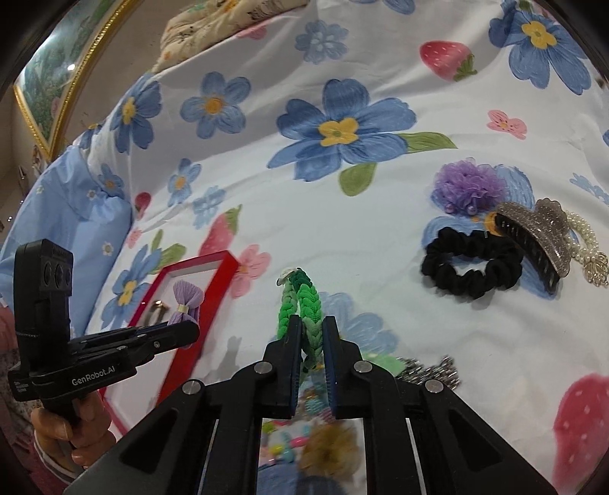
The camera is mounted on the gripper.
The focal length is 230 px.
Query: Tell me how far into the scene the surface at (306, 321) sits, measured from the camera. (Unit: mm) Answer in JSON.
Result: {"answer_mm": 128}
Query: Compared to the surface at (192, 288), how much farther from the lens is the surface at (126, 278), in mm? Answer in JSON.
Result: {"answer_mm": 323}
Query: How much distance separates the camera from the surface at (287, 133), in mm? Answer in JSON.
Result: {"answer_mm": 440}
Query: Estimate the true distance between the surface at (126, 278) and the surface at (192, 288). (Unit: mm) Answer in JSON.
Result: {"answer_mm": 521}
Query: The surface at (298, 431) is it farther from camera than the surface at (180, 360)? Answer in JSON.
Result: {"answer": false}
